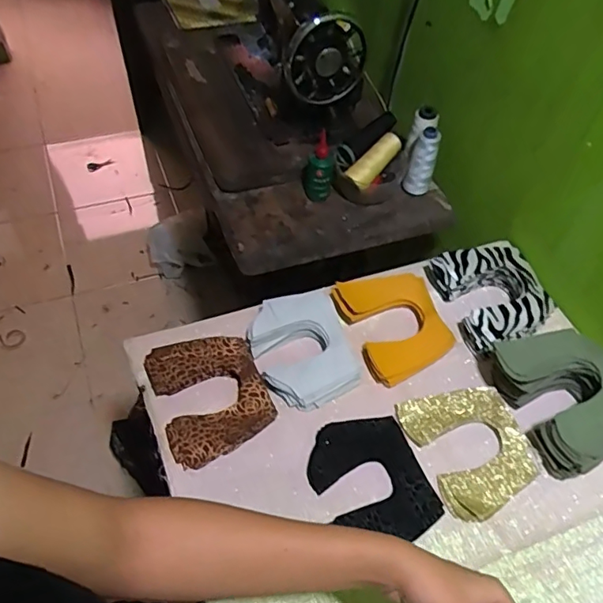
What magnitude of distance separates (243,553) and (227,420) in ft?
0.896

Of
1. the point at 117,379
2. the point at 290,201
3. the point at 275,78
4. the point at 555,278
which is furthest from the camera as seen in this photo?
the point at 117,379

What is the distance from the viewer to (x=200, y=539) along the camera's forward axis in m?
0.362

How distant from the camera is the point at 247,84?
3.670 ft

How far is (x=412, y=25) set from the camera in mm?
1001

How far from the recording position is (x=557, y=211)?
0.778 meters

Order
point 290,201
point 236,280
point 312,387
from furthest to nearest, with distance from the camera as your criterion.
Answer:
point 236,280
point 290,201
point 312,387

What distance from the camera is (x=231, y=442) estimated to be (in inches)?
24.30

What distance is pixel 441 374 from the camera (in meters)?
0.705

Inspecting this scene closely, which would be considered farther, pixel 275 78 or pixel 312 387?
pixel 275 78

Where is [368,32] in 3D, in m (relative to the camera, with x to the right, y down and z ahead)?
(0.149, -0.590, 1.233)

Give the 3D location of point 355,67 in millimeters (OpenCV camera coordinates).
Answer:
(88, -380, 907)

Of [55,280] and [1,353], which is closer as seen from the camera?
[1,353]

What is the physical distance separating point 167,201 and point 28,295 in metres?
0.619

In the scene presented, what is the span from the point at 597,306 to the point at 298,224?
1.517 feet

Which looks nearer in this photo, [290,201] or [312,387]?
[312,387]

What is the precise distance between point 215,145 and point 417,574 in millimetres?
878

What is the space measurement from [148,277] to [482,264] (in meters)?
1.270

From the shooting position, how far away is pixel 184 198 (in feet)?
6.648

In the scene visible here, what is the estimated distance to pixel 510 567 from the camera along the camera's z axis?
56.0cm

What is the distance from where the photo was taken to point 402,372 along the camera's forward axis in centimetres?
70.6

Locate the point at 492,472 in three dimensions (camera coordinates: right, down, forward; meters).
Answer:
(0.230, 0.206, 0.619)

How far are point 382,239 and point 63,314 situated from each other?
48.00 inches
